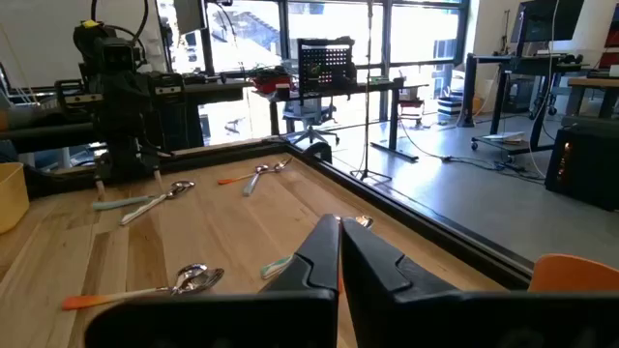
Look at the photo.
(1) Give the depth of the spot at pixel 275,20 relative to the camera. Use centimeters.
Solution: 360.4 cm
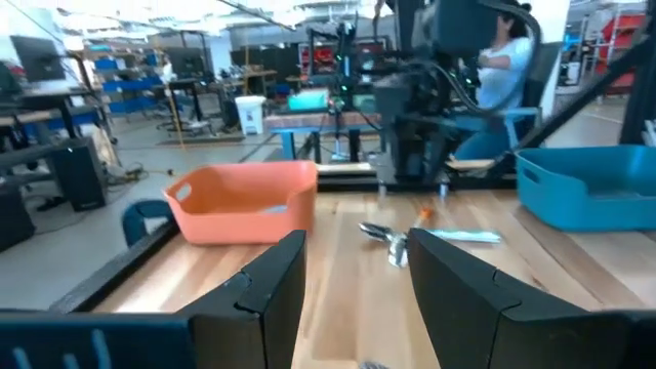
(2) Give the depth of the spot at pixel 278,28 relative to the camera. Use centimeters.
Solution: 502.9 cm
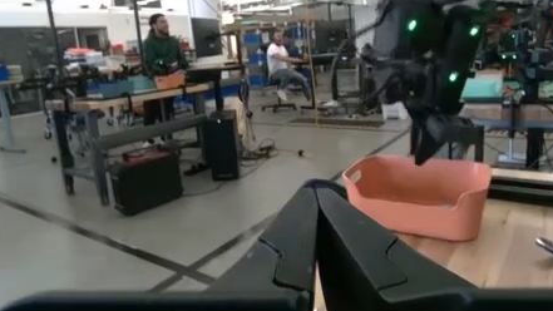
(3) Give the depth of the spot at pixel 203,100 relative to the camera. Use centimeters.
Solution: 443.7 cm
